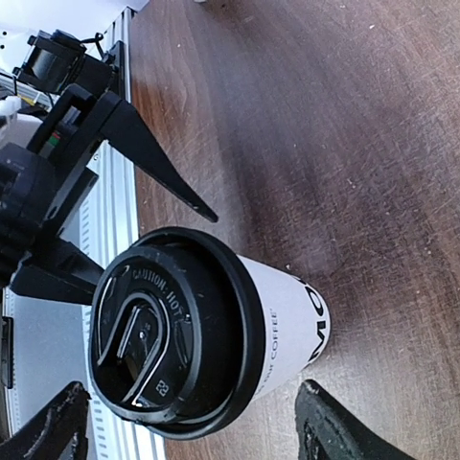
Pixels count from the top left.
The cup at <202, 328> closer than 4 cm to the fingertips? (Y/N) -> Y
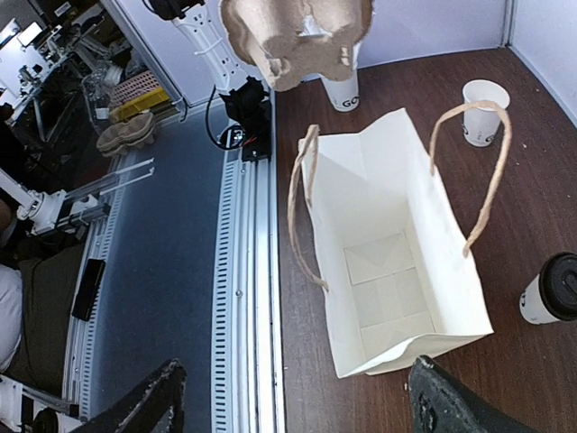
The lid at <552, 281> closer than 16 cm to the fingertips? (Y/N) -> N
